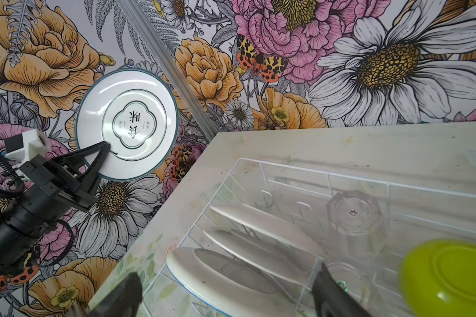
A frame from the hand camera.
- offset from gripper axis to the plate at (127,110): Left by 16.6 centimeters; up by 0.9 centimeters.
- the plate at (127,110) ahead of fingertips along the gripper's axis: 29.5 centimeters.
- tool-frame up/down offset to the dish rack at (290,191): Down by 18.6 centimeters.
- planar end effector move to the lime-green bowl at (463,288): Right by 24.2 centimeters; down by 10.8 centimeters.
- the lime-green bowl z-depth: 20.7 centimeters.
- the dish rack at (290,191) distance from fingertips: 43.0 centimeters.
